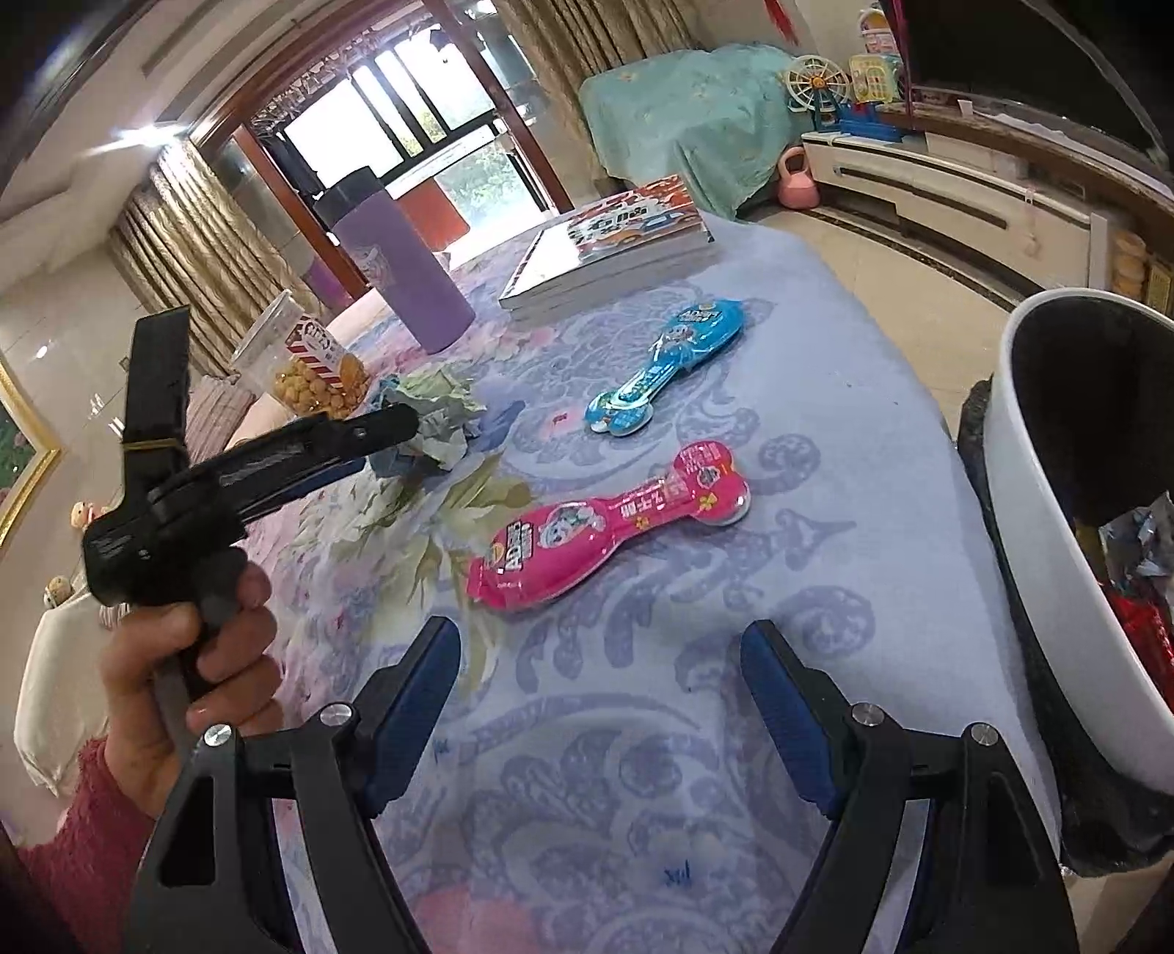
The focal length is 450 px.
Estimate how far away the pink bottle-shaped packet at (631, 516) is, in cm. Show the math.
Actual size ≈ 9.6 cm
Endpoints: (467, 585), (737, 472)
Size in the image = √((737 - 467)² + (585 - 472)²) = 293 px
Distance from the camera = focal length · actual size / size in the image = 450 · 9.6 / 293 = 14.7 cm
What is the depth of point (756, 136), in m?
1.10
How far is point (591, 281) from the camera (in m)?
0.28
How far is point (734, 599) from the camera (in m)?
0.12
